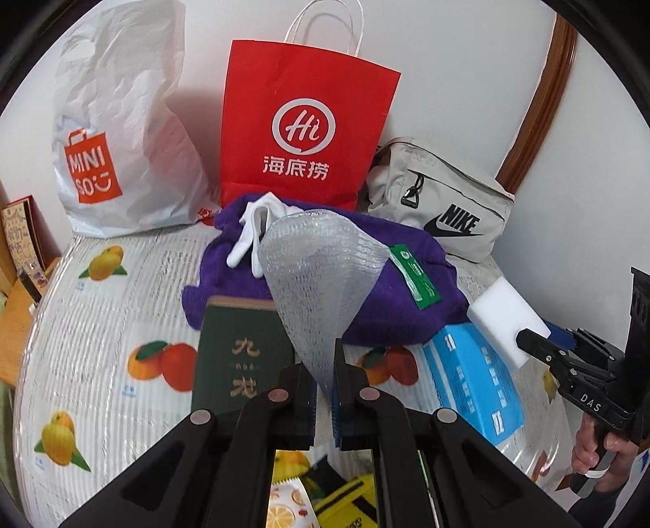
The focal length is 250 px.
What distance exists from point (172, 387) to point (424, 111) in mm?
622

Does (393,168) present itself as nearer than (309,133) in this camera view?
No

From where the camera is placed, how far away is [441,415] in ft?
0.206

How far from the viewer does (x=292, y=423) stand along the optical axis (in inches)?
2.63

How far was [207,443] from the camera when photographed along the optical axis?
54 mm

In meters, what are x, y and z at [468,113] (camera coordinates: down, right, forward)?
(-0.394, 0.344, 0.407)

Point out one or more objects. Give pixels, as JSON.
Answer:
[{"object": "mesh pouch", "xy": [320, 280]}]

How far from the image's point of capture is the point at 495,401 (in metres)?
0.199

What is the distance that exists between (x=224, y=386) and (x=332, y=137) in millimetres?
324

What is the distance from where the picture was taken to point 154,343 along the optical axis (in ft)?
0.705

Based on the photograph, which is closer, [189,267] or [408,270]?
[189,267]

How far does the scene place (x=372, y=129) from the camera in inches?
11.88

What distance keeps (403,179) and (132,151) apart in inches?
16.41

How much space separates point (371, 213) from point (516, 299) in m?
0.331

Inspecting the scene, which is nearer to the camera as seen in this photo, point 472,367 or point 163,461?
point 163,461

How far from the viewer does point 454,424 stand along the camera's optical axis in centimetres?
5.8

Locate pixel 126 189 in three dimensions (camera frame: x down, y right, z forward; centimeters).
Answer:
(-11.1, -23.4, 21.6)

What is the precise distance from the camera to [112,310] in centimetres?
21.8
